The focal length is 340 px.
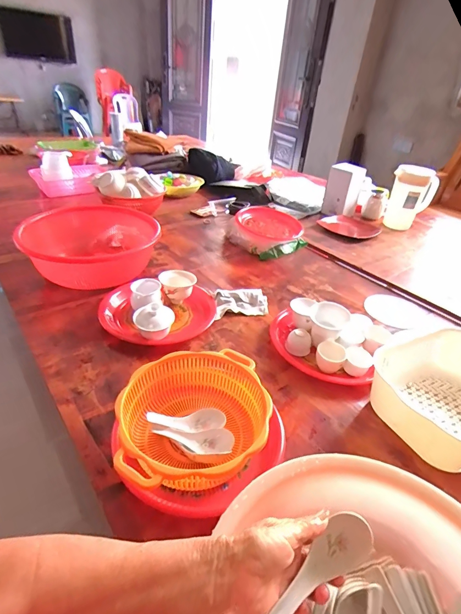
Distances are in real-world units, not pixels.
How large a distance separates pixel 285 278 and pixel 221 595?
0.829m

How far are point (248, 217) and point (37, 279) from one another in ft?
2.223

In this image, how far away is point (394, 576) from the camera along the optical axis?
1.185 feet

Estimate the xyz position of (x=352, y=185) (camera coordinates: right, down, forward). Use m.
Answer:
(0.507, -0.505, 1.414)

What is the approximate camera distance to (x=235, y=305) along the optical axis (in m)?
0.847

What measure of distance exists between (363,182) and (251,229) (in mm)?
697

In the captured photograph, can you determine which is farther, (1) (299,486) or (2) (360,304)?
(2) (360,304)

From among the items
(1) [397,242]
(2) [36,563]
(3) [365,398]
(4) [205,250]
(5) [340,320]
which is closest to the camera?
(2) [36,563]

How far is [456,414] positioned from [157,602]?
0.593m

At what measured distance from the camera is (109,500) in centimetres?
45.5

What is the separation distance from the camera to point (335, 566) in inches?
13.00

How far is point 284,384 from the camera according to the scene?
65.4cm

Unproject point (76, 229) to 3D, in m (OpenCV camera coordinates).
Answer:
(-0.474, -0.240, 1.052)

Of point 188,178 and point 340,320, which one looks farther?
point 188,178

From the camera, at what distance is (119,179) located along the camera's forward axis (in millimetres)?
1224

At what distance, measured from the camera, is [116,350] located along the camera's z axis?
71.0 cm

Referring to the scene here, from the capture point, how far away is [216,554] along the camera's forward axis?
0.956 feet

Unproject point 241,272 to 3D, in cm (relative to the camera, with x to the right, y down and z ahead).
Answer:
(3.3, -10.5, 104.1)

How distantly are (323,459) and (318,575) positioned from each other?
0.117 m

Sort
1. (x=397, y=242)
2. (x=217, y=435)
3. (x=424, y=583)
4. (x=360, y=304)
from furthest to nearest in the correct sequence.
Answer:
(x=397, y=242), (x=360, y=304), (x=217, y=435), (x=424, y=583)

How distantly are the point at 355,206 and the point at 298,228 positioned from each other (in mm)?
471

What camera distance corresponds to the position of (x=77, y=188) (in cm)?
147.3
